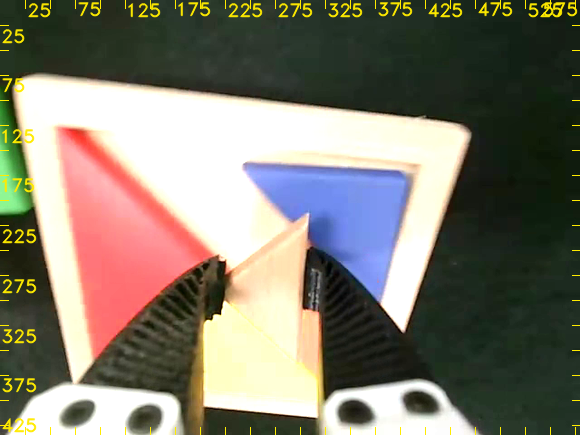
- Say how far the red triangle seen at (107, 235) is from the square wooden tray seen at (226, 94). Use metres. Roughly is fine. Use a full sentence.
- Measured in 3D, the distance from the red triangle seen at (107, 235) to the square wooden tray seen at (226, 94) is 0.06 m.
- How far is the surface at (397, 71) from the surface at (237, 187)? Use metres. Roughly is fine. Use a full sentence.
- The surface at (237, 187) lies at a distance from the surface at (397, 71) of about 0.06 m.
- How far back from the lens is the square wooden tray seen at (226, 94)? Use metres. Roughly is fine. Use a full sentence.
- From where the picture was taken, the square wooden tray seen at (226, 94) is about 0.12 m away.
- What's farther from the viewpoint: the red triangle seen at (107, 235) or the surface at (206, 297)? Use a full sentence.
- Of the red triangle seen at (107, 235) and the surface at (206, 297), the one sitting further away is the red triangle seen at (107, 235).
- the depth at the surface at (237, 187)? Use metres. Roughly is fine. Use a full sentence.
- Along the camera's viewing axis, the surface at (237, 187) is 0.13 m out.
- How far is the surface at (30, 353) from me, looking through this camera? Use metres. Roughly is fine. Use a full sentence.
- The distance between the lens and the surface at (30, 353) is 0.17 m.
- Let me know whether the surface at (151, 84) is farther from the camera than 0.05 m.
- Yes
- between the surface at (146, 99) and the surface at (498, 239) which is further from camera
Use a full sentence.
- Ranking the surface at (146, 99) and the surface at (498, 239) by depth, the farther comes out as the surface at (498, 239).
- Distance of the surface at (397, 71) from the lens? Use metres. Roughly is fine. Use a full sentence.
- The distance from the camera to the surface at (397, 71) is 0.11 m.
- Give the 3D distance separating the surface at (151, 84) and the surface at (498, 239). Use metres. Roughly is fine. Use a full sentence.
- Going straight from the surface at (151, 84) to the surface at (498, 239) covers 0.12 m.
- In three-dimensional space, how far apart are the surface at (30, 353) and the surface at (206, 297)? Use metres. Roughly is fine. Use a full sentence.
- The surface at (30, 353) and the surface at (206, 297) are 0.11 m apart.
